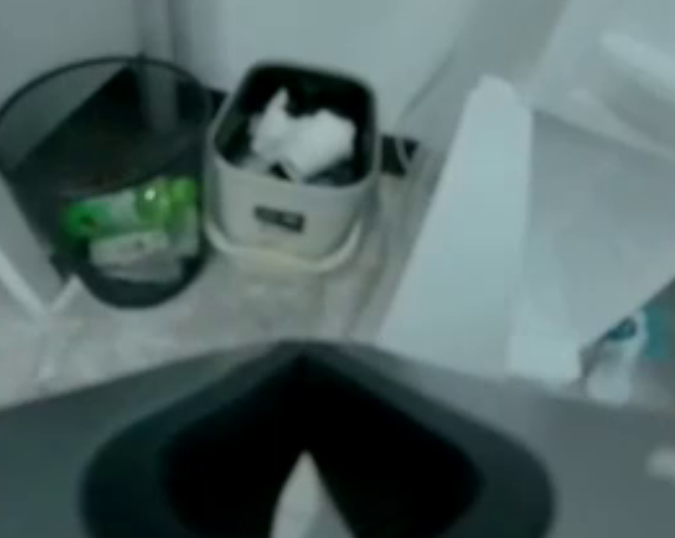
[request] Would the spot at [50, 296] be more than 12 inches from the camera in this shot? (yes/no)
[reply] Yes.
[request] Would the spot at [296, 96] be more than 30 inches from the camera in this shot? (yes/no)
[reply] No.
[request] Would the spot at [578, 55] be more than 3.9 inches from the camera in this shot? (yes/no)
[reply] Yes.
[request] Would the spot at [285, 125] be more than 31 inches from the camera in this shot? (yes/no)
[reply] No.
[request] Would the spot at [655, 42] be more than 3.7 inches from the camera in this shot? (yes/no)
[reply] Yes.
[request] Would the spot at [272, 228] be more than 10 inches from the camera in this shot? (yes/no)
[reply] Yes.
